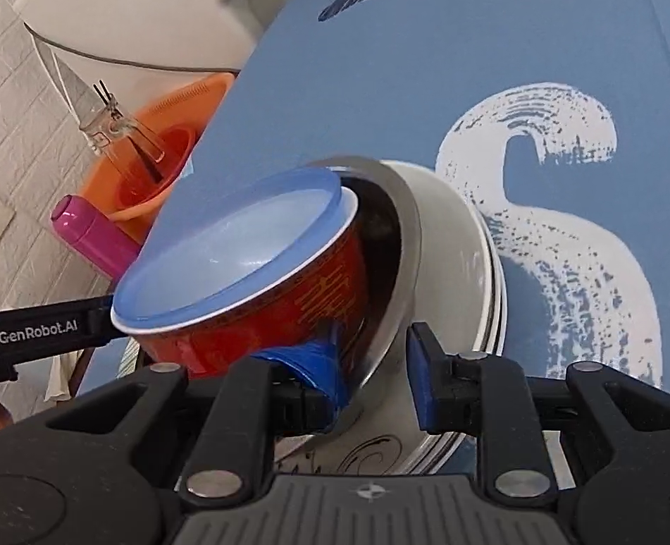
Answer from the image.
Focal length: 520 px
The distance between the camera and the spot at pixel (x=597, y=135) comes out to 231mm.
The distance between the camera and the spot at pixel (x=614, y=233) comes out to 202mm.
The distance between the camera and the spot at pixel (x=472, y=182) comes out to 267mm.
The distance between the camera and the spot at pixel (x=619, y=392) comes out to 76mm.
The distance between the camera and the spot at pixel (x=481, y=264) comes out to 175mm.
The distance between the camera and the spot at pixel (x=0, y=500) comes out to 50mm.
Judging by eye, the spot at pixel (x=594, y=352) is 183mm from the camera.
